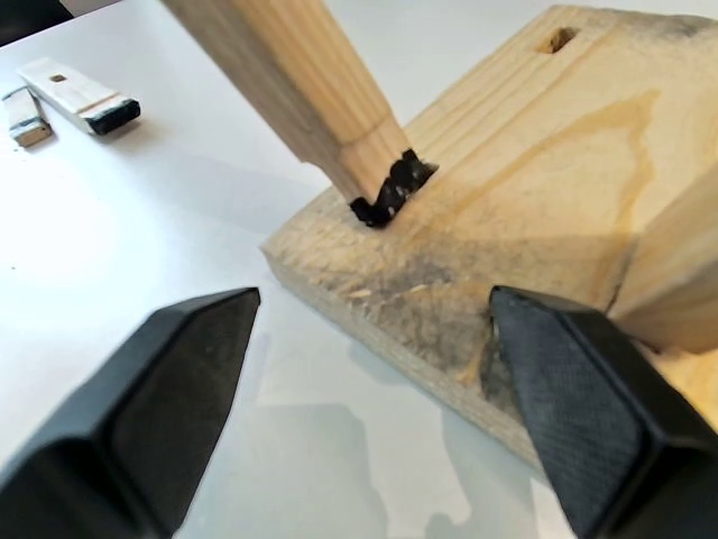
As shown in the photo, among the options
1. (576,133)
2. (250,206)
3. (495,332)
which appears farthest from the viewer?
(250,206)

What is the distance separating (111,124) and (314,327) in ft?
0.798

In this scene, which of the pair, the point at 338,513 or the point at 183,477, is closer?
the point at 183,477

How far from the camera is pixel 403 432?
0.354 feet

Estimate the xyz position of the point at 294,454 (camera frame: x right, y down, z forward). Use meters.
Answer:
(-0.022, 0.053, 0.109)

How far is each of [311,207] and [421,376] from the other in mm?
82

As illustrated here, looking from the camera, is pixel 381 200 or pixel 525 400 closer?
pixel 525 400

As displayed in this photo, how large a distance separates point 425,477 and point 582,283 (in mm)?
74

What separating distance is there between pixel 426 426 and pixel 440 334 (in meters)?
0.031

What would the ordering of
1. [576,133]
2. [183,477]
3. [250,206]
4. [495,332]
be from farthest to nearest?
[250,206], [576,133], [495,332], [183,477]

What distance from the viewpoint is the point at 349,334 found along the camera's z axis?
0.127 metres

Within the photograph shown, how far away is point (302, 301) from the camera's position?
0.455ft

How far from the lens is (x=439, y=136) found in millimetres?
154

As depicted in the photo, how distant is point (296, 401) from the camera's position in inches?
4.61

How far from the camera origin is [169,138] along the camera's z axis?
0.235m

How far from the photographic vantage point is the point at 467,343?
0.098 metres

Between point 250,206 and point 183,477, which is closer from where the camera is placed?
point 183,477

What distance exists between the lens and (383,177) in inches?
4.70

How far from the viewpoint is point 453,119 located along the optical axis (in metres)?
0.159

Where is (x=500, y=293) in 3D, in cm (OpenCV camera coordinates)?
(3.6, 0.2, 8.9)

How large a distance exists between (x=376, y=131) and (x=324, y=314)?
6.7 cm

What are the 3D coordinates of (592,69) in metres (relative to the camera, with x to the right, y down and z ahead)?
(0.109, -0.104, 0.161)

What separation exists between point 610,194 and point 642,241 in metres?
0.024
